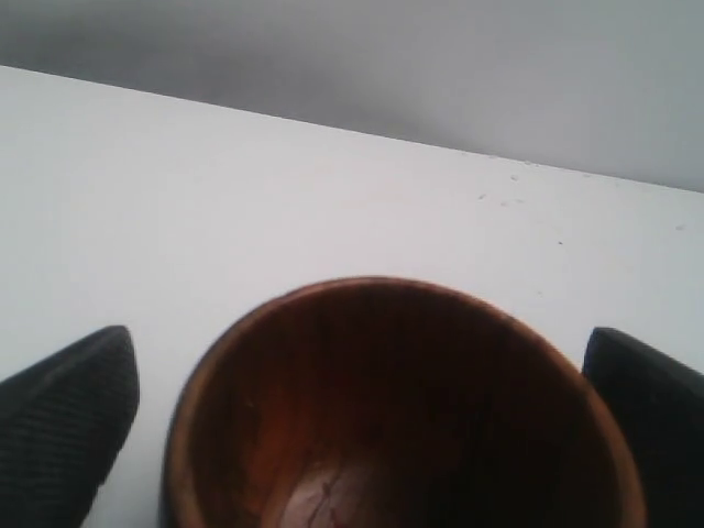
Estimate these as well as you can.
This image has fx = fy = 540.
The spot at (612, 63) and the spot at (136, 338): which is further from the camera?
spot at (612, 63)
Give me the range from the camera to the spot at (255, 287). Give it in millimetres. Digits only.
219
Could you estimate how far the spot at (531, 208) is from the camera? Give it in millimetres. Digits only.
298
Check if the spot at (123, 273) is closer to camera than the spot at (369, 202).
yes
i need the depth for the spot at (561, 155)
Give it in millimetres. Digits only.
356
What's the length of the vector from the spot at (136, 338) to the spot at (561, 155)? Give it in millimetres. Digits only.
284
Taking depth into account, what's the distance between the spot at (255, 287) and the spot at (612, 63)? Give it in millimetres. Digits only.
250
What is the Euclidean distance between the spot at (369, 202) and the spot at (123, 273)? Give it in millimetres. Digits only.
124
